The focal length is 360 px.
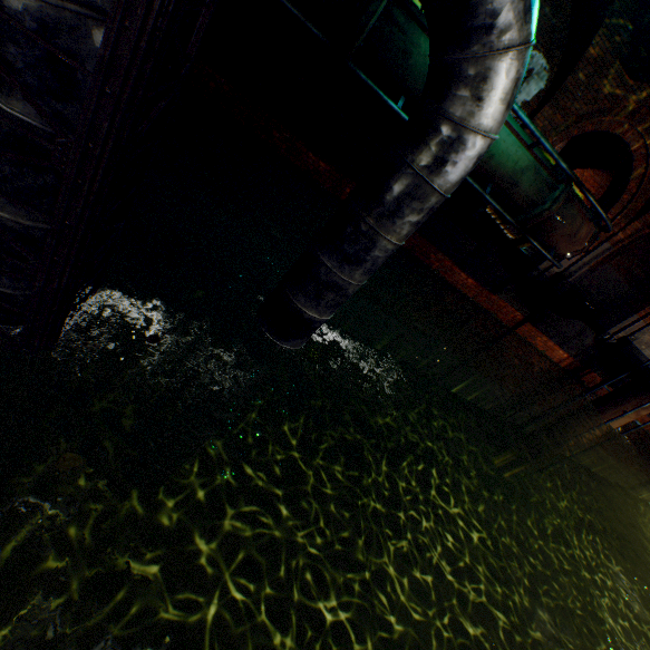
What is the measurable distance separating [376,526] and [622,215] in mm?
11546

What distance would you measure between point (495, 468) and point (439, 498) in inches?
152

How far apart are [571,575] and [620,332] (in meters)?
9.10

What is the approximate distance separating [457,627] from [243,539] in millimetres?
5493

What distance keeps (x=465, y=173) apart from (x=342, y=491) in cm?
744

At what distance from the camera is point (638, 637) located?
40.8 feet

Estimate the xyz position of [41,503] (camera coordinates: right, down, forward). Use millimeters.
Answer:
(-3709, 2340, 4596)

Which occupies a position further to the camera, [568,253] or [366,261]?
[568,253]

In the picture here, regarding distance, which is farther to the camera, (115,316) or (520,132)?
(115,316)

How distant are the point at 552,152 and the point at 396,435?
7.89 m

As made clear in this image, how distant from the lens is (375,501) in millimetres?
8627

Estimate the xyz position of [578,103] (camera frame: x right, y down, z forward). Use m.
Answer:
(6.07, -5.31, 8.70)

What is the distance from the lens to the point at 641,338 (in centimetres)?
1463

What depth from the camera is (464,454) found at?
484 inches

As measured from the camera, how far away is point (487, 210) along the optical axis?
15307mm

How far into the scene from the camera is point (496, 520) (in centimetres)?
1156

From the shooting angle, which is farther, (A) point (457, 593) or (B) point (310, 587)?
(A) point (457, 593)

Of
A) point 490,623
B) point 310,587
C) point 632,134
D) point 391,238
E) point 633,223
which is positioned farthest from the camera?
point 633,223

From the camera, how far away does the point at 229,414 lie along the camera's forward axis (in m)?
4.48

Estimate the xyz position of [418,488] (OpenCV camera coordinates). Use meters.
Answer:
(2.65, 4.67, 10.12)

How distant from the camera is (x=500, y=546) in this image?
10.6 m

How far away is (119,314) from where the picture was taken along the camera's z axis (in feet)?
22.7

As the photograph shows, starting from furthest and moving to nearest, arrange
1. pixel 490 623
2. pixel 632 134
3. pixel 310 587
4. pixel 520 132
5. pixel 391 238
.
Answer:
pixel 632 134, pixel 490 623, pixel 310 587, pixel 520 132, pixel 391 238
